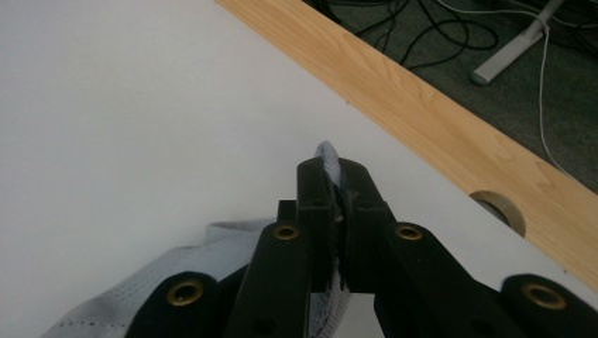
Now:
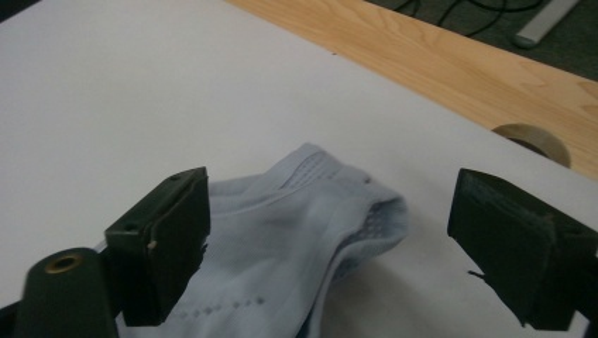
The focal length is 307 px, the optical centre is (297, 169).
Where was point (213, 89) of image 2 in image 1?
[230, 117]
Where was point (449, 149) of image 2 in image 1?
[440, 212]
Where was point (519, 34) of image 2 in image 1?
[475, 71]
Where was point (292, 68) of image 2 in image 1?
[308, 109]
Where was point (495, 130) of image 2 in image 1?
[473, 193]
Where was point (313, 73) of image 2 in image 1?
[328, 119]
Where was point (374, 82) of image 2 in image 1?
[381, 137]
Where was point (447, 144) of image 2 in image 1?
[440, 207]
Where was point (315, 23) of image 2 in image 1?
[325, 60]
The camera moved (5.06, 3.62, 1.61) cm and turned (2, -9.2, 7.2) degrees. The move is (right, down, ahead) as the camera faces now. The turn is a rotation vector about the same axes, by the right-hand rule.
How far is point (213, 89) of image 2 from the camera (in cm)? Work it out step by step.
Same point in image 1: (230, 117)
Lens distortion: small
Corrected for the turn = (230, 117) rotated by (-2, 9.2, -7.2) degrees = (275, 135)
Shift in x = 275 - 213 = 62 px
Pixels from centre = 275 - 297 = -22 px
Depth = (focal length · move right - pixels from centre · move ahead) / shift = (307 · 5.06 - (-22) · 1.61) / 62 = (1553.42 - (-35.42)) / 62 = 1588.84 / 62 = 25.6 cm
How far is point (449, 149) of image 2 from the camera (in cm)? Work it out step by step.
Same point in image 1: (440, 212)
Lens distortion: small
Corrected for the turn = (440, 212) rotated by (-2, 9.2, -7.2) degrees = (512, 204)
Shift in x = 512 - 449 = 63 px
Pixels from centre = 512 - 297 = 215 px
Depth = (focal length · move right - pixels from centre · move ahead) / shift = (307 · 5.06 - 215 · 1.61) / 63 = (1553.42 - 346.15) / 63 = 1207.27 / 63 = 19.2 cm
